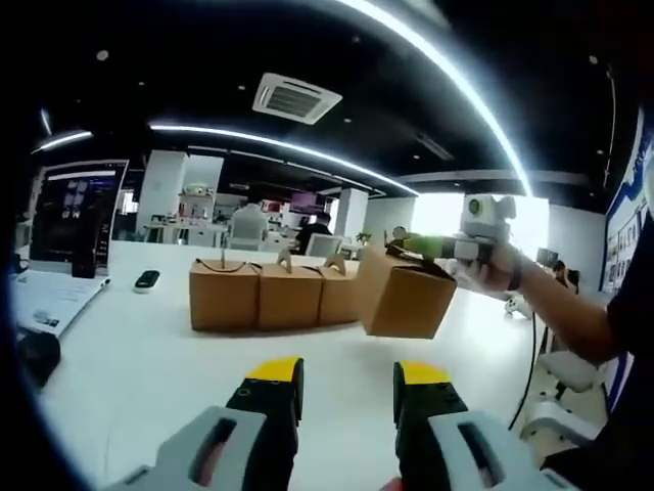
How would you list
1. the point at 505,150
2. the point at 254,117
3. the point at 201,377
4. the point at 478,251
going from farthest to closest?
the point at 254,117 > the point at 505,150 > the point at 478,251 > the point at 201,377

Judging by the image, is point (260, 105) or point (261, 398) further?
point (260, 105)

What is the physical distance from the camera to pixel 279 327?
11.93 inches

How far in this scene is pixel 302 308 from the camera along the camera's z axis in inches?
12.58

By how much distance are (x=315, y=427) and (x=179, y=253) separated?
84.4 cm

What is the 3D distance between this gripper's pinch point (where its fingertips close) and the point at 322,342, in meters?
0.18

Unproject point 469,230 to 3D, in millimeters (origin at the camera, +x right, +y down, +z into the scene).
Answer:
(189, -48, 283)

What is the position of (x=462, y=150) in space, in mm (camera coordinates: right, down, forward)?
(1973, -1855, 2836)

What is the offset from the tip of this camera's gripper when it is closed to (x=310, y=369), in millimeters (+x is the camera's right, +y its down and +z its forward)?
(-35, 71, 98)

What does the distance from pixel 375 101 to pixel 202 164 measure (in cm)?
320.8

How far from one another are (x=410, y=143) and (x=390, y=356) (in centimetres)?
364.0

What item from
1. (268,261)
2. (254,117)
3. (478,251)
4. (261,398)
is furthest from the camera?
(254,117)

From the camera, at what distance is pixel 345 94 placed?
204.0cm

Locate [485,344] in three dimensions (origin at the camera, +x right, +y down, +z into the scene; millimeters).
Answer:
(286, 163, 343)

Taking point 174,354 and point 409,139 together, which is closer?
point 174,354

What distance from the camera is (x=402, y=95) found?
6.231 ft

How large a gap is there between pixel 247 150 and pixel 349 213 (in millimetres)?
3049

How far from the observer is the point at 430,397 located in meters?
0.07

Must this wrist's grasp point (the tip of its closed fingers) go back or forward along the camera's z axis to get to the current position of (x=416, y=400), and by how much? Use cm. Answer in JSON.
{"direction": "back", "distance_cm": 5.8}

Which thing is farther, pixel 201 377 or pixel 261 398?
pixel 201 377

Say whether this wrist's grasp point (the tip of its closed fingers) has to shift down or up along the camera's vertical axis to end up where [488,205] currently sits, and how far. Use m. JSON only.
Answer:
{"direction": "up", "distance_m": 0.132}

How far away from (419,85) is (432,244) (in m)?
2.46

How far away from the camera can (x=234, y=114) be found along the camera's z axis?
2402mm

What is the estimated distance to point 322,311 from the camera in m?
0.34

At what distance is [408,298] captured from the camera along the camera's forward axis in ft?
0.76

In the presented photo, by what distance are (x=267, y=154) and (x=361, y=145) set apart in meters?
2.21

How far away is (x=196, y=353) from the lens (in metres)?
0.19
